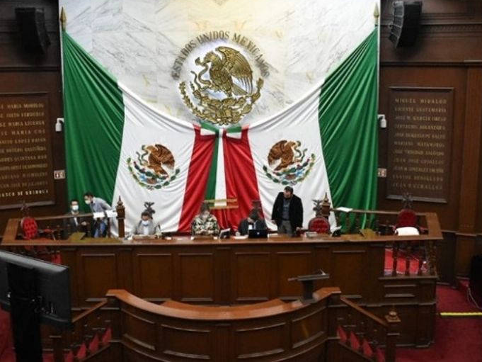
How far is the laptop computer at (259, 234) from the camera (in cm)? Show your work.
Edge pixels: (247, 234), (268, 234)
Real span ≈ 27.8 cm
Span in the image = 268 − 247 = 21 px
Focal length ≈ 600 px
Depth = focal length × real span ÷ span in the image = 600 × 27.8 ÷ 21 = 794.3 cm
